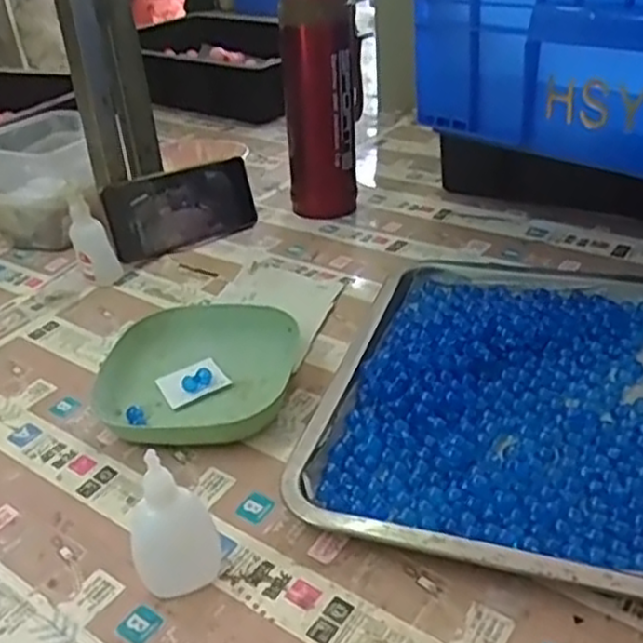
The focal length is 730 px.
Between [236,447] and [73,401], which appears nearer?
[236,447]

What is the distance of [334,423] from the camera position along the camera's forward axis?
48.7cm

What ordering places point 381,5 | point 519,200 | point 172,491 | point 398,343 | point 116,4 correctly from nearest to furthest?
1. point 172,491
2. point 398,343
3. point 116,4
4. point 519,200
5. point 381,5

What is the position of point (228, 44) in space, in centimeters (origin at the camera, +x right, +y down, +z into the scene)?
(-18.0, -53.6, 141.1)

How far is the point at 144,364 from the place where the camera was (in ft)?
1.875

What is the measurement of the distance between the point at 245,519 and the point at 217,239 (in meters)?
0.383

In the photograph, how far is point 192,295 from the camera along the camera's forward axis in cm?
67.0

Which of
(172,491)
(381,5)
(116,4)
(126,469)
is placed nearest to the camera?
(172,491)

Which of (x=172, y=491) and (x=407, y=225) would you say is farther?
(x=407, y=225)

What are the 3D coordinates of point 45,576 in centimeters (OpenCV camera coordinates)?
(-16.0, 14.7, 42.5)

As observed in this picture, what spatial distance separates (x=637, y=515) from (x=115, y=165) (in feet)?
1.794

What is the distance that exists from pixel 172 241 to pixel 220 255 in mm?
55

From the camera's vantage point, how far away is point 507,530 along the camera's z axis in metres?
0.408

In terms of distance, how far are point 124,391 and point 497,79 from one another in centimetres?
42.6

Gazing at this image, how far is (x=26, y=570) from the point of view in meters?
0.430

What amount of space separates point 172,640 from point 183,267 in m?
0.400

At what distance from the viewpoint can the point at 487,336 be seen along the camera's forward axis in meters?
0.542

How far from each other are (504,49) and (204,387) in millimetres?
395

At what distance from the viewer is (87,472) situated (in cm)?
49.5

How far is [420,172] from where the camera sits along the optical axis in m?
0.909

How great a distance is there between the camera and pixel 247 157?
971 mm

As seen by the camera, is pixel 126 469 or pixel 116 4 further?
pixel 116 4

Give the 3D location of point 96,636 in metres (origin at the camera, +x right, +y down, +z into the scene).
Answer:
(-0.120, 0.167, 0.391)
